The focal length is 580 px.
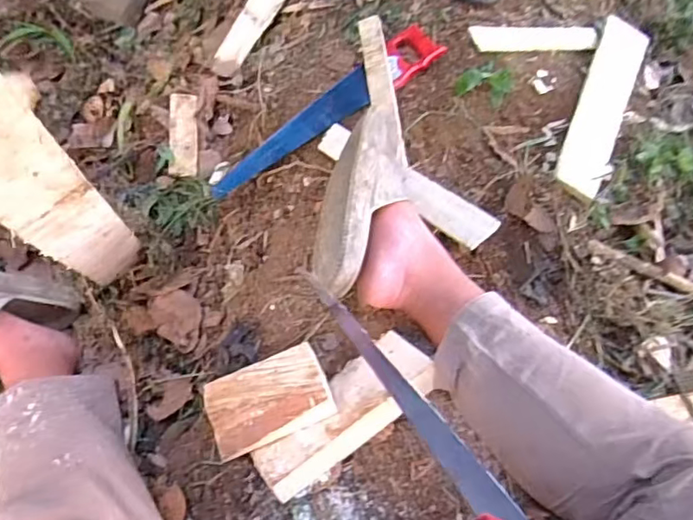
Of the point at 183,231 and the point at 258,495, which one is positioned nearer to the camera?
the point at 258,495

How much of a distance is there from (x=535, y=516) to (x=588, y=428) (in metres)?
0.136

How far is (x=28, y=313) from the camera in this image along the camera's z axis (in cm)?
85.3

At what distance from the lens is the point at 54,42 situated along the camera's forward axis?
1366 mm

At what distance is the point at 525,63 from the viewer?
104.7cm

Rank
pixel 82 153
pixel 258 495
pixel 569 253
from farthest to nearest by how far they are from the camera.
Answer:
pixel 82 153
pixel 569 253
pixel 258 495

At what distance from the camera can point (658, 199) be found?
89.0cm

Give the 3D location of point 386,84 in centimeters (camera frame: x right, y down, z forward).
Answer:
(6.7, -29.2, 95.9)

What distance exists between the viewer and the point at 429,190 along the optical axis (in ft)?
2.657

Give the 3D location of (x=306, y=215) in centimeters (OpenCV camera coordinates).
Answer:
(-6.0, -6.7, 86.7)

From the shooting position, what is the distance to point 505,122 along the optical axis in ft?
3.163

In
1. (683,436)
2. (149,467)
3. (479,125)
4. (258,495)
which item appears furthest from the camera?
(479,125)

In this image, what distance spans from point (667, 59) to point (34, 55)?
1489 mm

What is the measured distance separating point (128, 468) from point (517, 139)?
733 millimetres

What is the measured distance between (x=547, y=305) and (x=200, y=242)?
575 mm

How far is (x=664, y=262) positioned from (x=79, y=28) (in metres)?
1.437

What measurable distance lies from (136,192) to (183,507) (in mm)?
629

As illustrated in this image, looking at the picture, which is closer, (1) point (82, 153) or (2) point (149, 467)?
(2) point (149, 467)

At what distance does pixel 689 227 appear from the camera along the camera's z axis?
0.960m

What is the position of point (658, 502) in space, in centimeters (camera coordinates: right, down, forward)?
(28.9, 22.4, 53.5)

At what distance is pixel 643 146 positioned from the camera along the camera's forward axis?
0.949 metres

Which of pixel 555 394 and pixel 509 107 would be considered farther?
pixel 509 107

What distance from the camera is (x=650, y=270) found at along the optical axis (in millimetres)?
879
